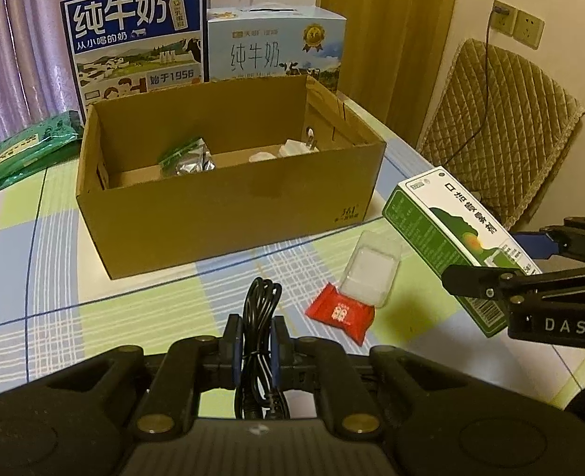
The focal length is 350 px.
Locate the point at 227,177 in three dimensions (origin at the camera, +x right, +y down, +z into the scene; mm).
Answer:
(-62, -58, 327)

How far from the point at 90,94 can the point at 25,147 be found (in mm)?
149

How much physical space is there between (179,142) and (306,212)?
0.237m

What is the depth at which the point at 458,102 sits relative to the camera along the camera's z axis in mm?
902

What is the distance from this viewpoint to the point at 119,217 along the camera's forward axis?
0.307 metres

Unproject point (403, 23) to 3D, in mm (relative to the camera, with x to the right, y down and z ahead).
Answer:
(318, -582, 798)

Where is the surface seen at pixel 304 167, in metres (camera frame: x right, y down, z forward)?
(0.012, -0.073, 0.359)

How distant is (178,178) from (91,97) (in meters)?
0.319

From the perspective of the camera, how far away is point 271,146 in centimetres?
57.5

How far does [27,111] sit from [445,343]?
162.2cm

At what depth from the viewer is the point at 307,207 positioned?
1.341 ft

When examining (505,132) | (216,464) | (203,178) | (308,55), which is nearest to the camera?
(216,464)

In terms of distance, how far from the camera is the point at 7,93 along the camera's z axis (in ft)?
3.261

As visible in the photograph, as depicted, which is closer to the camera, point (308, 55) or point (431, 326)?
point (431, 326)

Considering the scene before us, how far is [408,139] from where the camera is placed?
1162 mm

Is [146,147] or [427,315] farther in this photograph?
[146,147]

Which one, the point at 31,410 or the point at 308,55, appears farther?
the point at 308,55

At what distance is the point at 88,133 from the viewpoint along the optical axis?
1.149 feet

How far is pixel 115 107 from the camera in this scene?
16.41 inches

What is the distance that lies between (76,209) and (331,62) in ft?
1.747

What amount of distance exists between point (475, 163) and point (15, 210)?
109.9 centimetres

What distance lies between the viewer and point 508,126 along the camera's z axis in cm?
78.0

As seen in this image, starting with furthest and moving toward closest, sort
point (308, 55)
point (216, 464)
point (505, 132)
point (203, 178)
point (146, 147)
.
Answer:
1. point (505, 132)
2. point (308, 55)
3. point (146, 147)
4. point (203, 178)
5. point (216, 464)
